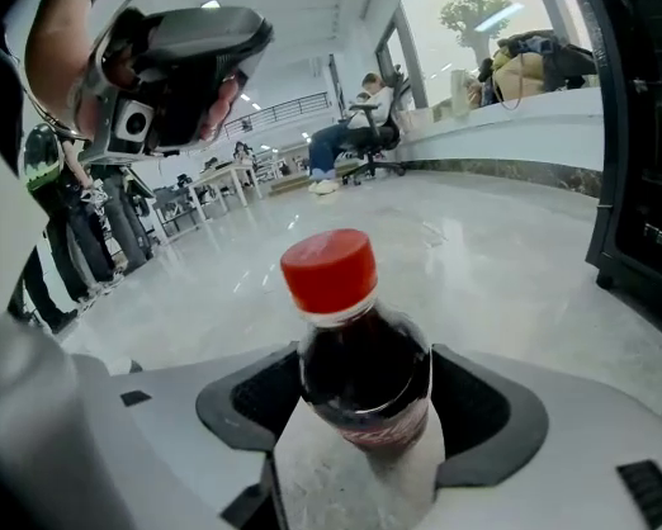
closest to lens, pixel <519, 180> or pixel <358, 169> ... pixel <519, 180>
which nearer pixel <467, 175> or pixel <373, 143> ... pixel <467, 175>
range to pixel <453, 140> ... 95.8cm
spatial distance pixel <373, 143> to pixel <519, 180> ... 119.1cm
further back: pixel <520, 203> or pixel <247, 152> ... pixel <247, 152>
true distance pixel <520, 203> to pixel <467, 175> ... 67.2cm
